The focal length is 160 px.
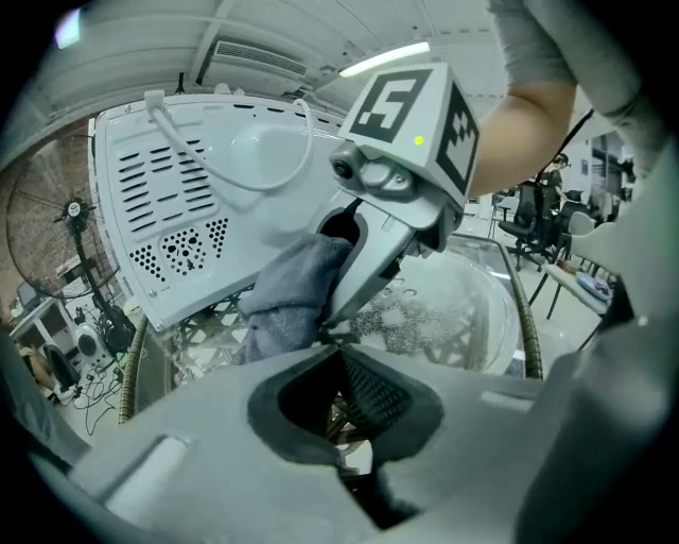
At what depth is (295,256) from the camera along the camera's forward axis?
12.7 centimetres

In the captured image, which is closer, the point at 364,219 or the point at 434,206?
the point at 434,206

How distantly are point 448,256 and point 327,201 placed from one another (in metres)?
0.241

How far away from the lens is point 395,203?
0.115 metres

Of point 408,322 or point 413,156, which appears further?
point 408,322

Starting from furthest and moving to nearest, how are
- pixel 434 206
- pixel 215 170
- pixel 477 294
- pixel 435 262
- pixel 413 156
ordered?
pixel 435 262 → pixel 477 294 → pixel 215 170 → pixel 434 206 → pixel 413 156

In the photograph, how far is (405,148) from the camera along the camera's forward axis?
8.1 centimetres

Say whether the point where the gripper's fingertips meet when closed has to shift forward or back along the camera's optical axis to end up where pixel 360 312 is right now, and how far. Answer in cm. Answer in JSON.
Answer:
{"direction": "forward", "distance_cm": 6.8}

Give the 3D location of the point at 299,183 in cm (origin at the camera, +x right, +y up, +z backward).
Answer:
(-4.9, 10.9, -18.6)

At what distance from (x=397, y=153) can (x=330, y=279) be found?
0.104 m

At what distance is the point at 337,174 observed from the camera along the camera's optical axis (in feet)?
0.434

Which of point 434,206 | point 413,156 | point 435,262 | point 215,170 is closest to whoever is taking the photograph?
point 413,156

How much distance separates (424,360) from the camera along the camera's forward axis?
11.3 centimetres

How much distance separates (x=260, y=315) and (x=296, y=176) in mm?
164

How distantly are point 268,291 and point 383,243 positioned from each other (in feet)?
0.311

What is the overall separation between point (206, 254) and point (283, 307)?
0.124 metres

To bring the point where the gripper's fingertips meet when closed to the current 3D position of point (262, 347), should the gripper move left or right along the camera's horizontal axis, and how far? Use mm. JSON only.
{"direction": "left", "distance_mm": 68}

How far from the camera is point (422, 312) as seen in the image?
6.42 inches

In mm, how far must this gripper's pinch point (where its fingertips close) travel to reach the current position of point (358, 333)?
45

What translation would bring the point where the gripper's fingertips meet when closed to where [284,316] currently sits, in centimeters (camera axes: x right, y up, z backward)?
(-4.8, 1.8, -0.4)

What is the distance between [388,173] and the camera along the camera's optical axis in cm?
10.8

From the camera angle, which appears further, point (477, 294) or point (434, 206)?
point (477, 294)

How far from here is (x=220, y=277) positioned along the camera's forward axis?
0.553 feet

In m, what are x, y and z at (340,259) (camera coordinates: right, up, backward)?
(0.001, 0.008, -0.134)

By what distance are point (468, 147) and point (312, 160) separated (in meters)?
0.178

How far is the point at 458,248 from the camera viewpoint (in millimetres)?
290

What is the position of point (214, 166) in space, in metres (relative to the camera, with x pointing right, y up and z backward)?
(-0.132, 0.110, -0.129)
